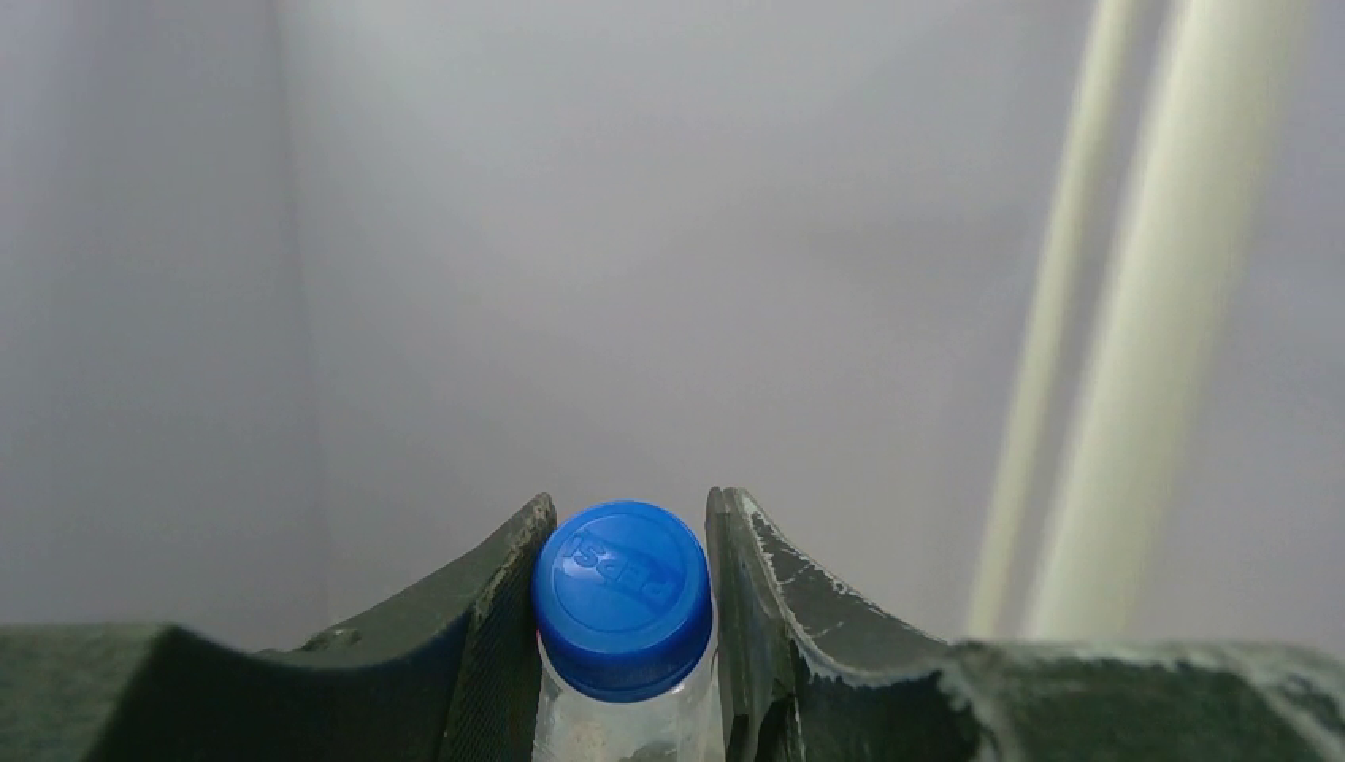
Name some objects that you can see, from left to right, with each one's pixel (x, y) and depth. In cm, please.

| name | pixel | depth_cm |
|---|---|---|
| white pipe | [1090, 137] | 48.9 |
| white pipe | [1212, 113] | 46.5 |

